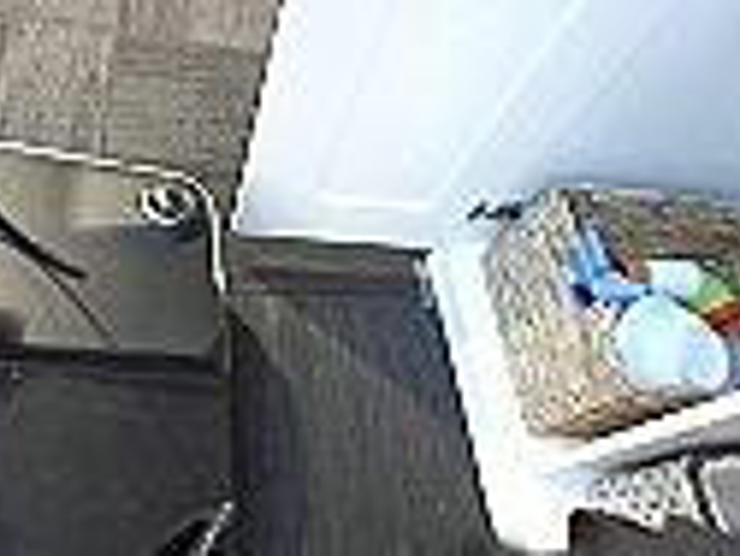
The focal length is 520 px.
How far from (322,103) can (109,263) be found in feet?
1.038

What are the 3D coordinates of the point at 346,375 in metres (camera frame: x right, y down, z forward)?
(-0.040, 0.160, 0.847)

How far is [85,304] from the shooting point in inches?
18.80

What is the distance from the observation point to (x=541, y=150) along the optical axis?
786 mm

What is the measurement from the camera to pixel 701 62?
2.297 feet

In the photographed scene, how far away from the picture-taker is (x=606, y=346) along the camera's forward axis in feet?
2.196

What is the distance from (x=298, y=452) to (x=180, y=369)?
305 millimetres

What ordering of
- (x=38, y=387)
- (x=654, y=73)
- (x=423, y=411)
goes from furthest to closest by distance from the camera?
(x=423, y=411), (x=654, y=73), (x=38, y=387)

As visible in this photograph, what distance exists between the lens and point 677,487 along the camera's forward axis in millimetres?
643

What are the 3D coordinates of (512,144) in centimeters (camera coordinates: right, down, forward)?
(20.2, -19.1, 76.5)

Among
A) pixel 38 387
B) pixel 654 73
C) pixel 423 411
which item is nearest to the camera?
pixel 38 387

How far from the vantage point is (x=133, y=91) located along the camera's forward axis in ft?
3.188

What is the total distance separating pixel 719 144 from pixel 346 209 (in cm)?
58.5

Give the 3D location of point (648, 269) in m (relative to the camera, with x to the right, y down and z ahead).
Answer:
(0.456, -0.015, 0.899)

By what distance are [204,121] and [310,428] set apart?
632mm

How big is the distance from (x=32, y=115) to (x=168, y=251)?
22.12 inches

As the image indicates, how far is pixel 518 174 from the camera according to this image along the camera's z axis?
2.700 ft

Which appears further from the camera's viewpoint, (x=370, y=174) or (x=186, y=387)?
(x=370, y=174)

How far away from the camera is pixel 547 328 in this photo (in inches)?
30.05

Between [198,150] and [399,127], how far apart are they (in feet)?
1.492

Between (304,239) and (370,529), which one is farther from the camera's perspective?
(304,239)

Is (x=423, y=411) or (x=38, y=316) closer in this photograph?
(x=38, y=316)

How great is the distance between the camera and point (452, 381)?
91.2 cm
